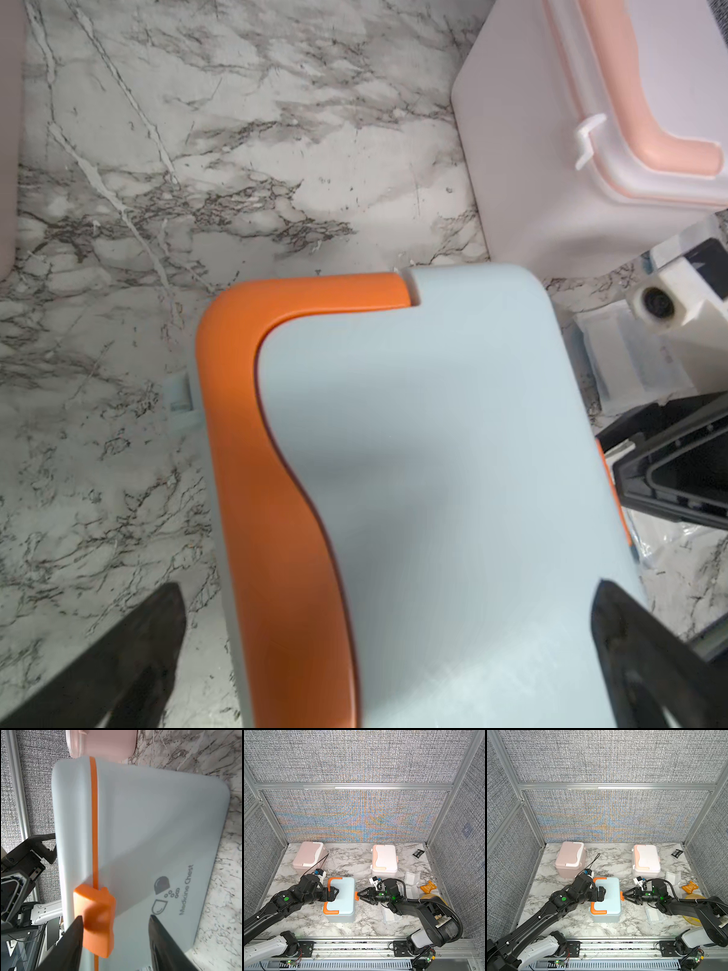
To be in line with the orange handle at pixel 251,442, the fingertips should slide 40 mm to the left.
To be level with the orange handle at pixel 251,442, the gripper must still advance 43 mm.
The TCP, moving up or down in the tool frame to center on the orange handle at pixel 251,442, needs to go 11 mm up.
